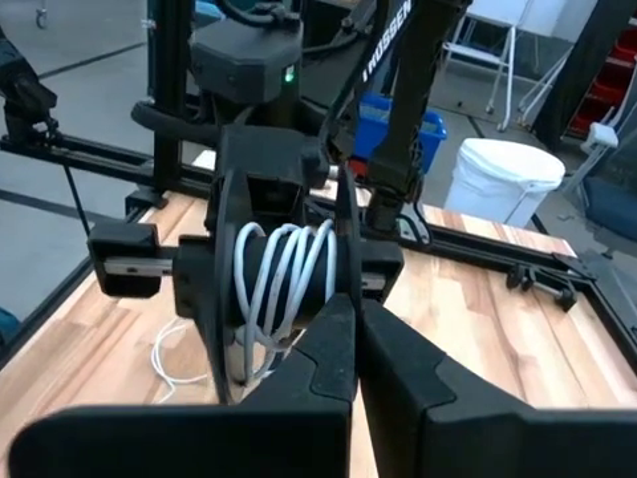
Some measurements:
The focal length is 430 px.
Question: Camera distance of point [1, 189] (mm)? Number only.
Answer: 1839

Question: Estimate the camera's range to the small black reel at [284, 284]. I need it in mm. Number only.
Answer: 122

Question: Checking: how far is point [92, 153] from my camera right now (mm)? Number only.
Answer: 726

